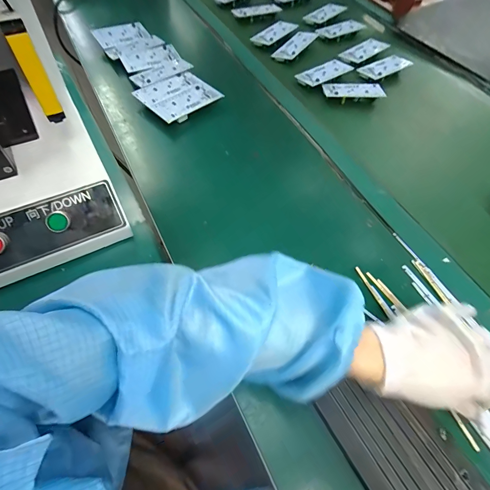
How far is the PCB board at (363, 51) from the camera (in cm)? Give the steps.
Opposite edges: (337, 56), (390, 44)
Physical span ≈ 12.1 cm
Apparent span = √((390 - 337)² + (56 - 44)²) = 54 px
Focal length ≈ 330 px
Depth = focal length × physical span / apparent span = 330 × 12.1 / 54 = 73.9 cm
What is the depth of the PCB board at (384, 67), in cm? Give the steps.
Opposite edges: (361, 77), (405, 59)
Physical span ≈ 10.2 cm
Apparent span = √((405 - 361)² + (77 - 59)²) = 48 px
Depth = focal length × physical span / apparent span = 330 × 10.2 / 48 = 70.1 cm
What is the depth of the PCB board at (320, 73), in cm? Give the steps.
Opposite edges: (299, 83), (347, 63)
Physical span ≈ 10.7 cm
Apparent span = √((347 - 299)² + (83 - 63)²) = 52 px
Depth = focal length × physical span / apparent span = 330 × 10.7 / 52 = 67.9 cm
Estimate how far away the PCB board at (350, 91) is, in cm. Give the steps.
Opposite edges: (322, 91), (384, 91)
Physical span ≈ 12.1 cm
Apparent span = 384 - 322 = 62 px
Depth = focal length × physical span / apparent span = 330 × 12.1 / 62 = 64.4 cm
